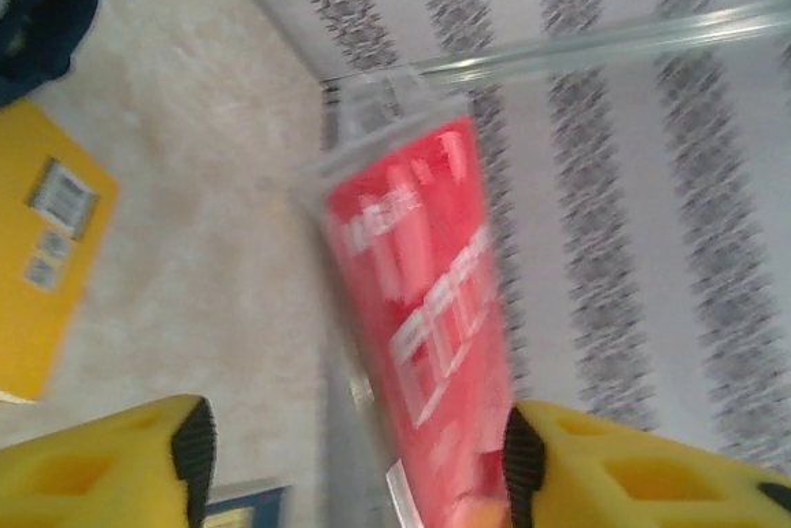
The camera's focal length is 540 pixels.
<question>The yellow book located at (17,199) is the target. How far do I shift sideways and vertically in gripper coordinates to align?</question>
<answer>Left by 17.5 cm, then down by 3.5 cm.</answer>
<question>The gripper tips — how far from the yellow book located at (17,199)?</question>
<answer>25.4 cm.</answer>
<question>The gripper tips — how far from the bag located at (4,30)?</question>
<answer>21.0 cm.</answer>
